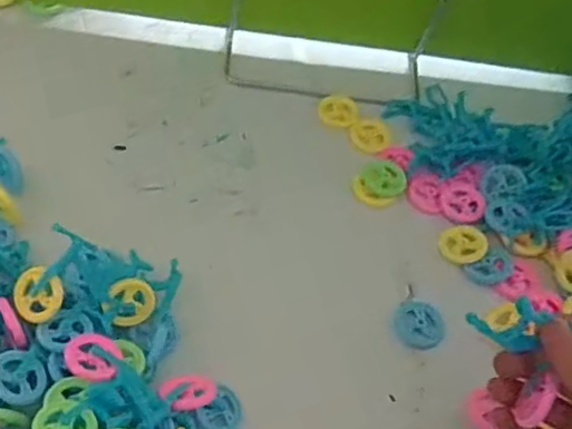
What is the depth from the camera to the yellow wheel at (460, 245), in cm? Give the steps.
Edge pixels: (438, 245), (489, 245)
Real size across the view ≈ 3.4 cm
Apparent size = 489 - 438 = 51 px
Focal length ≈ 670 px
Depth = focal length * real size / apparent size = 670 * 3.4 / 51 = 44.7 cm
